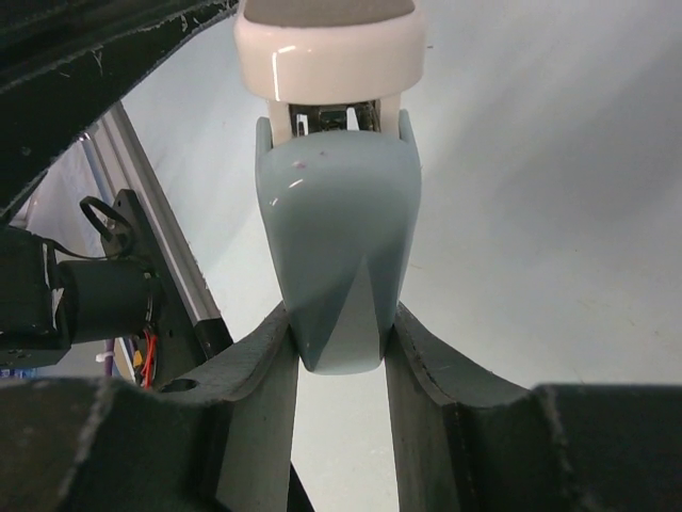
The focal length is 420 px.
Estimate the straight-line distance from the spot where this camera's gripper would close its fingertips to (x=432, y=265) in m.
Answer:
0.060

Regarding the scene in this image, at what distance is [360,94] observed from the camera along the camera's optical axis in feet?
0.240

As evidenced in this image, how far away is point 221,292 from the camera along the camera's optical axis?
296 millimetres

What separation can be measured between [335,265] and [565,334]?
112 millimetres

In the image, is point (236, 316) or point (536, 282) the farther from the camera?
point (236, 316)

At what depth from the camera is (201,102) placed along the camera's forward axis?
312mm

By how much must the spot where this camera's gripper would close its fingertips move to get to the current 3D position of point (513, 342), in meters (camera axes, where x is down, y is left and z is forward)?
(0.017, -0.069, 0.019)

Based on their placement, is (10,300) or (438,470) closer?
(438,470)

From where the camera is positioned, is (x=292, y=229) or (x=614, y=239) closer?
(x=292, y=229)

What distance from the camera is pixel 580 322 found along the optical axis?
15.3cm

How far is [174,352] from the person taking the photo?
31.8 centimetres

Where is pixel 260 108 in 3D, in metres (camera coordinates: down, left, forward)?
(-0.097, 0.055, 0.268)

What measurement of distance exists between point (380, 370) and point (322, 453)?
0.221 ft

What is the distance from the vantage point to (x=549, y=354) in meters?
0.159

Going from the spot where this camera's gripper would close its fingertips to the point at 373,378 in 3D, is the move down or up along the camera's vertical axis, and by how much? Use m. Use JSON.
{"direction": "down", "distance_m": 0.044}

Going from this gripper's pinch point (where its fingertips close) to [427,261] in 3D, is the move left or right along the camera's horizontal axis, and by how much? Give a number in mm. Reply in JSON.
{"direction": "right", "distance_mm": 39}

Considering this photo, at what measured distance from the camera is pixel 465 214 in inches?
7.14

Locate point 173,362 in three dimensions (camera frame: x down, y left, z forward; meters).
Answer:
(0.079, 0.133, 0.319)

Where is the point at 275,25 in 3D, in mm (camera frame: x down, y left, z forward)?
(-37, 11, 66)

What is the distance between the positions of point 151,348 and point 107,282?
0.063 metres

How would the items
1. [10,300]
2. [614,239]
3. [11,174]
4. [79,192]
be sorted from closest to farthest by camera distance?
[11,174], [614,239], [10,300], [79,192]

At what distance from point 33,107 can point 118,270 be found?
248 millimetres

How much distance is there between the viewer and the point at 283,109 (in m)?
0.076

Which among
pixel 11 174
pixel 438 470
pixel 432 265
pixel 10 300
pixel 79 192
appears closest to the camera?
pixel 438 470

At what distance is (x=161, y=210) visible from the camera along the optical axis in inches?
13.62

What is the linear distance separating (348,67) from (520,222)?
121 millimetres

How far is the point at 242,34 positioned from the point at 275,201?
28 millimetres
